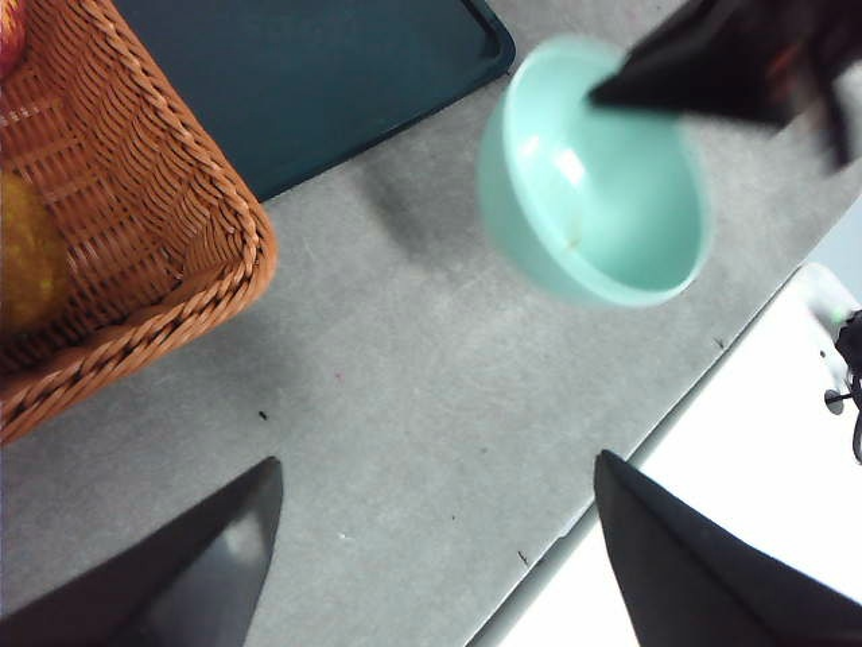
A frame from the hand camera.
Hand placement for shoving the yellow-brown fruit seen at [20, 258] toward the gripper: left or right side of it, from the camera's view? left
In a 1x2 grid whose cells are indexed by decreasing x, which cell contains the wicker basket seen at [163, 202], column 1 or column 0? column 1
